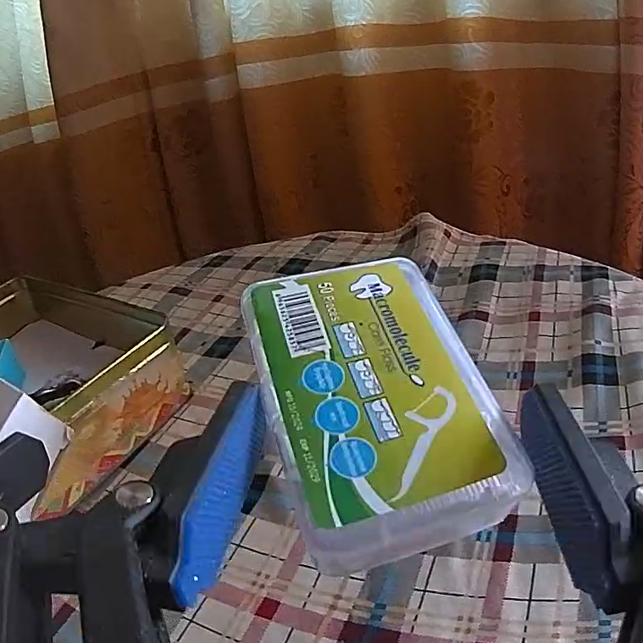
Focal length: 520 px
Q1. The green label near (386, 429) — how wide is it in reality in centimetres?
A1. 4.1

